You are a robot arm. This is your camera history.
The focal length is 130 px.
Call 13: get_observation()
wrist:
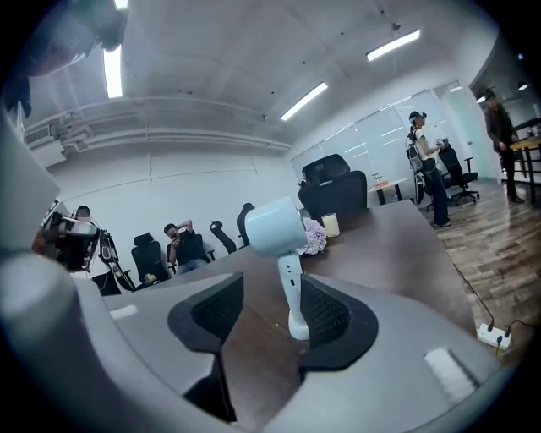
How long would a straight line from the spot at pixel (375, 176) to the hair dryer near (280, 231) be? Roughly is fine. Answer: 3.5 m.
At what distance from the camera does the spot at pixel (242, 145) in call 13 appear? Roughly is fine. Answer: 3.4 m.
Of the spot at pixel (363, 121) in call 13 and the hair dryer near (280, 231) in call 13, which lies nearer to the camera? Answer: The hair dryer near (280, 231) in call 13.
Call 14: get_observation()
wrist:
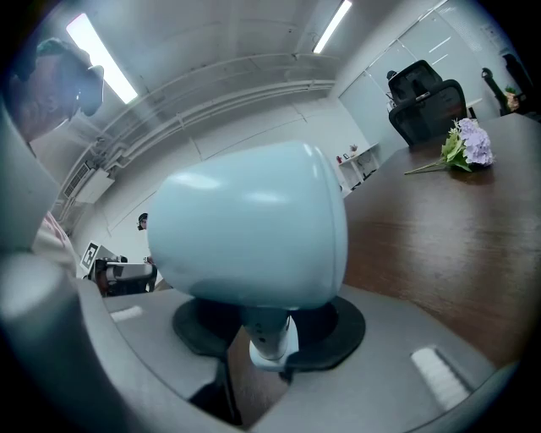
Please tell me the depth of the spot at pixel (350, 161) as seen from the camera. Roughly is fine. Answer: 2.6 m.
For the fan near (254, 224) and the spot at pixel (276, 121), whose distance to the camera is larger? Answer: The spot at pixel (276, 121).
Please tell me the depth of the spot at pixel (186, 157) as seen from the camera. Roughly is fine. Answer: 2.1 m.
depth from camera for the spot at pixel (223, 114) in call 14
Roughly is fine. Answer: 2.2 m.
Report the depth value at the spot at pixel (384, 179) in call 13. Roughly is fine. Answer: 2.3 m.
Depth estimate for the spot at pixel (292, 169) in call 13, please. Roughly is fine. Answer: 4.2 m.
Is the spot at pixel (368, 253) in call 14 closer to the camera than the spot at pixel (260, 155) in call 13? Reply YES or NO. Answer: YES.
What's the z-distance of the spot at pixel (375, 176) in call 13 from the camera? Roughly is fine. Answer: 2.4 m.
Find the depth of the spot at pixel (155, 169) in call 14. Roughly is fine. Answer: 1.9 m.
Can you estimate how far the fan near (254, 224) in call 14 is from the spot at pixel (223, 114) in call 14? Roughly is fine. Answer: 3.2 m.
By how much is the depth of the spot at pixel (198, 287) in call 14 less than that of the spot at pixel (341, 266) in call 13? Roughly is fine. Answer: 0.2 m.
